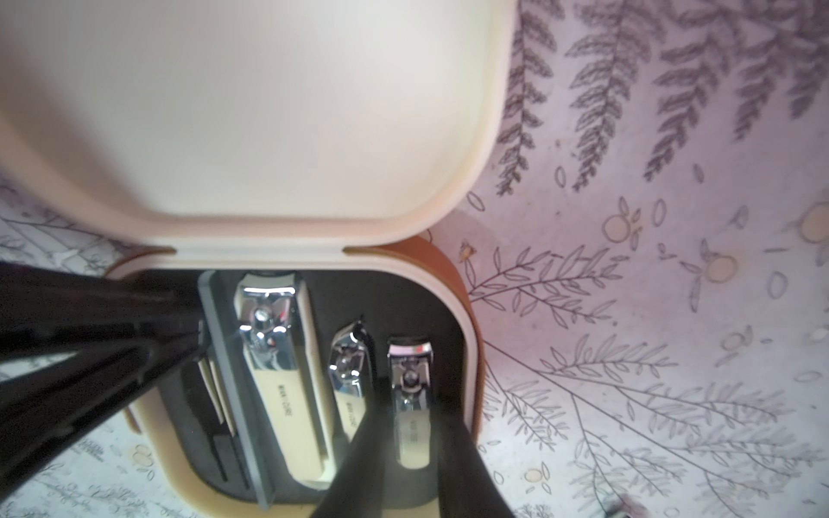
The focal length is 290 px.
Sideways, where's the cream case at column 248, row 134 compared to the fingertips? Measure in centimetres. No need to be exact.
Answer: For the cream case at column 248, row 134: 4 cm left.
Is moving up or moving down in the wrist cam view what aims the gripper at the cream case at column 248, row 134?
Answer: Up, in the camera frame.
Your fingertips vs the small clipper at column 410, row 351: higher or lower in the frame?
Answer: In the frame, the fingertips appear lower than the small clipper at column 410, row 351.
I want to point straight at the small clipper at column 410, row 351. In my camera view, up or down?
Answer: It's up.
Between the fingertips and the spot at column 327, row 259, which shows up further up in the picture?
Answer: In the picture, the spot at column 327, row 259 appears further up.
